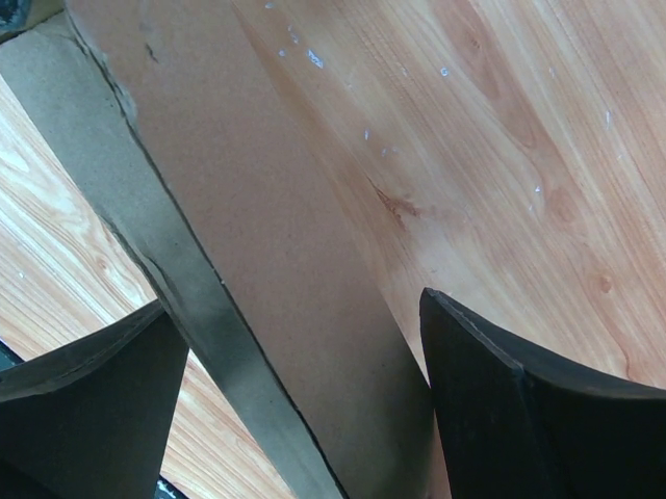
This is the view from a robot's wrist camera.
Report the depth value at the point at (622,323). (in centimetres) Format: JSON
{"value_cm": 23.7}
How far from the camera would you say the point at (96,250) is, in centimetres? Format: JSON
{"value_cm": 20.6}
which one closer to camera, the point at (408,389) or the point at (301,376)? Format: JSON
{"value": "point at (301,376)"}
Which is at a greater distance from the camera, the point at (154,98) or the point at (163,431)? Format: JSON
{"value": "point at (163,431)"}
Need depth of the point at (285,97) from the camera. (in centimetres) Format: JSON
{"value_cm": 18.7}
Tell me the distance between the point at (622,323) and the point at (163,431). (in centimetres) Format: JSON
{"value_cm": 22.8}
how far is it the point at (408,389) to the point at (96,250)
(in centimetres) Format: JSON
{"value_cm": 16.1}
